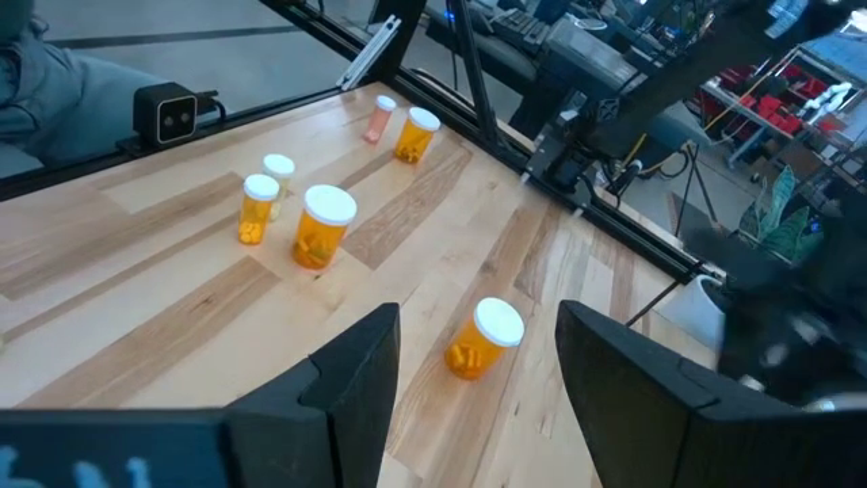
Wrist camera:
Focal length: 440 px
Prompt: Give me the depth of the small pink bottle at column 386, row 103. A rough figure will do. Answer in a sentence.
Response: The camera is separated from the small pink bottle at column 386, row 103 by 23 inches.

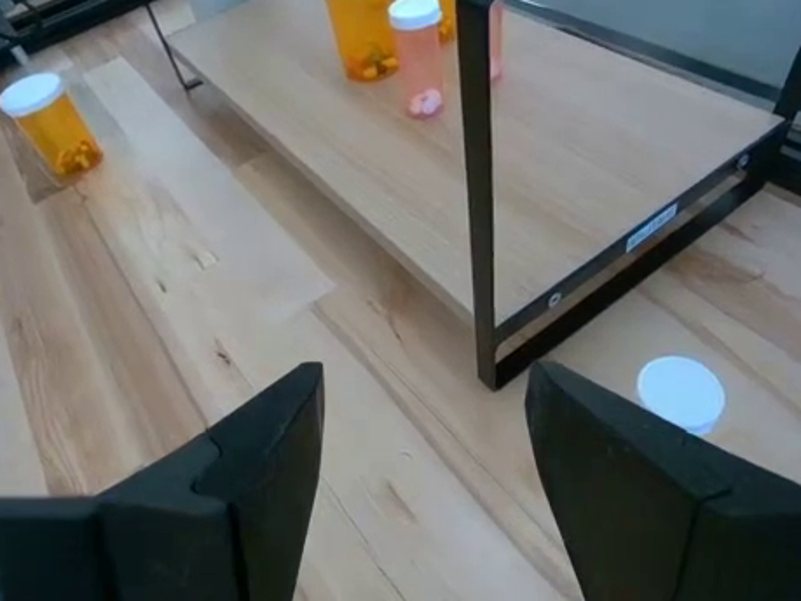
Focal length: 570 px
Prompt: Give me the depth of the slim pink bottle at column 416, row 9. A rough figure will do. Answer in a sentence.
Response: The camera is separated from the slim pink bottle at column 416, row 9 by 12 inches.

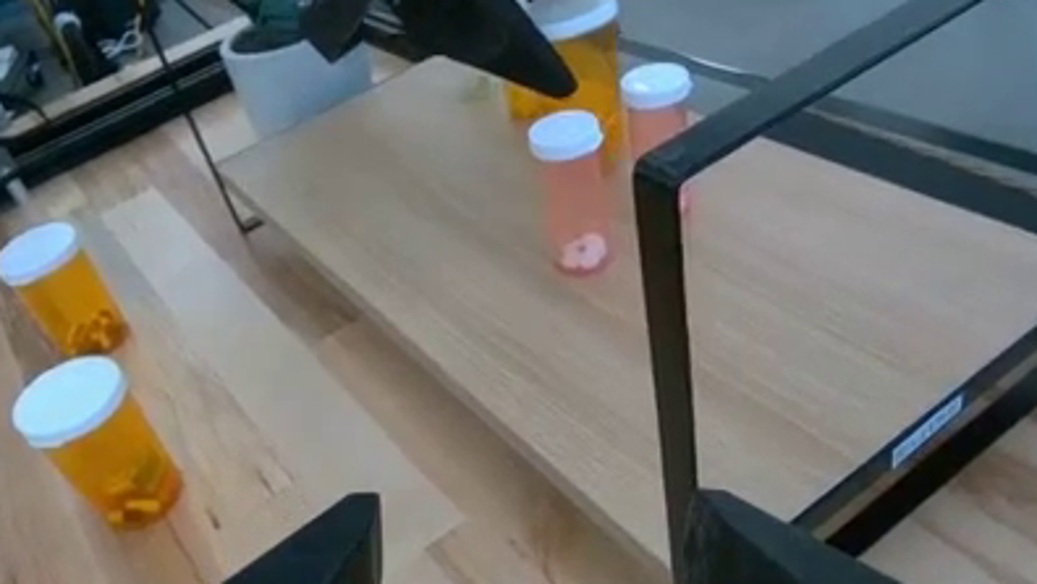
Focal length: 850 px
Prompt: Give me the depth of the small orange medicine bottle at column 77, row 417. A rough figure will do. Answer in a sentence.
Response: The camera is separated from the small orange medicine bottle at column 77, row 417 by 13 inches.

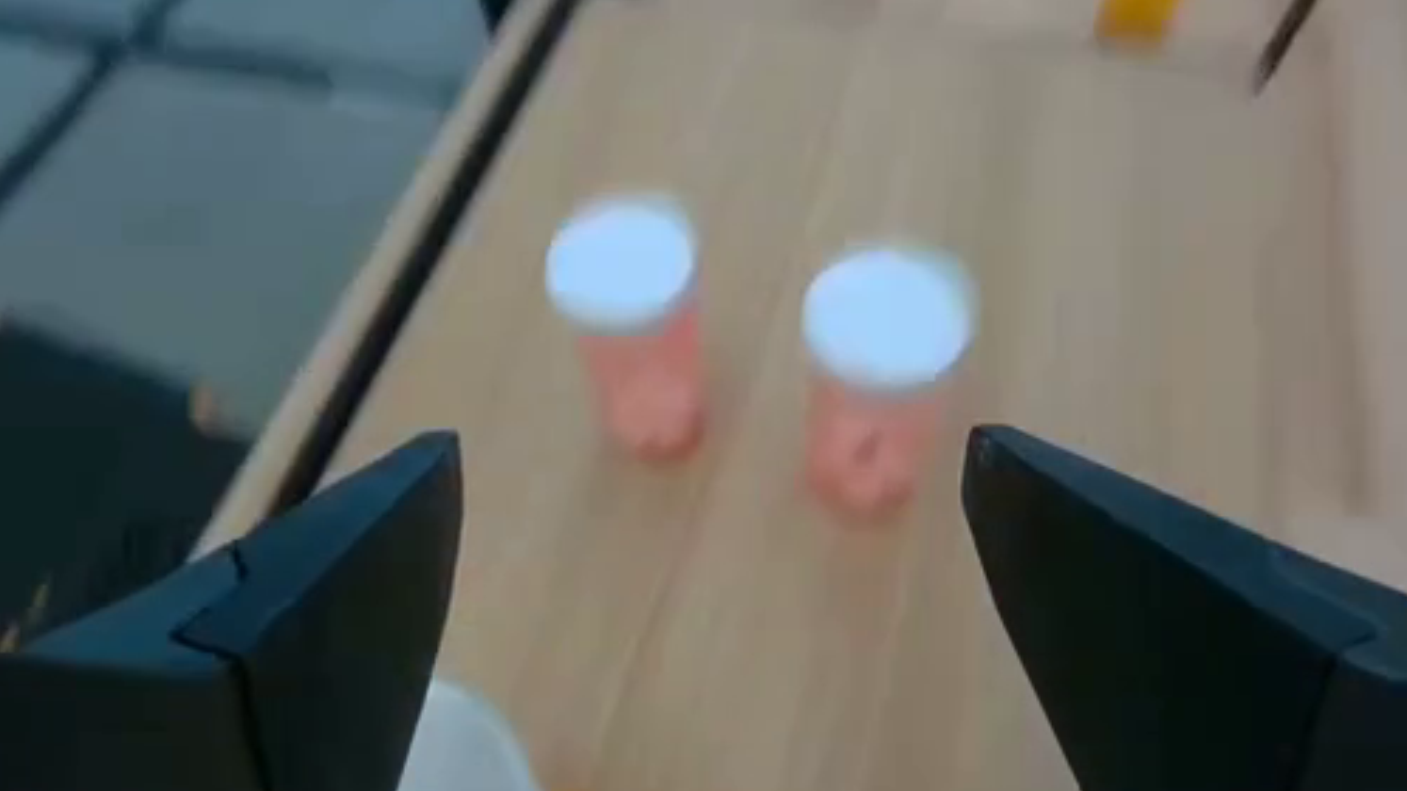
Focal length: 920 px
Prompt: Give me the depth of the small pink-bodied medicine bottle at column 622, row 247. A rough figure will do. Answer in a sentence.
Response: The camera is separated from the small pink-bodied medicine bottle at column 622, row 247 by 6 inches.

